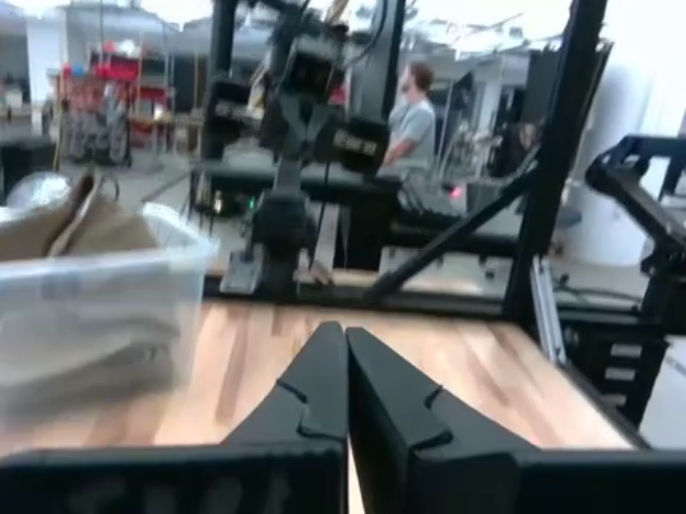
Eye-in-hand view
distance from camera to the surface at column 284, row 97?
0.485 m

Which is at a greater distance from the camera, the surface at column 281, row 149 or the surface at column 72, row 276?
The surface at column 281, row 149

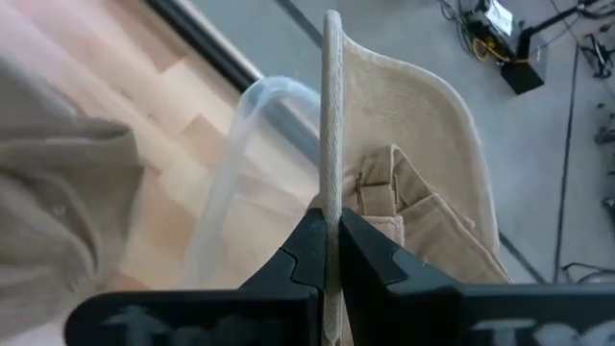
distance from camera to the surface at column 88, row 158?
0.269 m

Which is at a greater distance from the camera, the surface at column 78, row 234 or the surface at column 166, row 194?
The surface at column 166, row 194

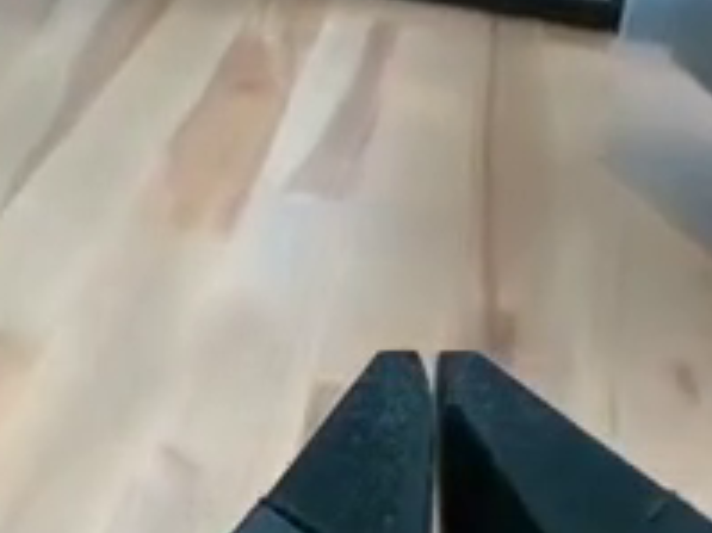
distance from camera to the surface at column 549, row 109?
0.616 m

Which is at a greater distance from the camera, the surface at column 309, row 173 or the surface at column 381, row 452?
The surface at column 309, row 173

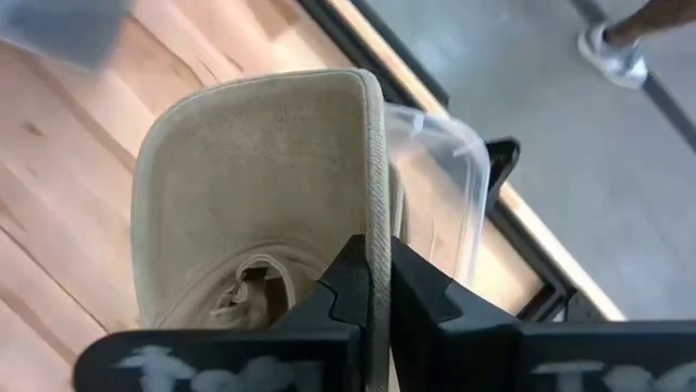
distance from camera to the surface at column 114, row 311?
0.341 m

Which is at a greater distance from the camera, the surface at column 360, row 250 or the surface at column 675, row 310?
The surface at column 675, row 310

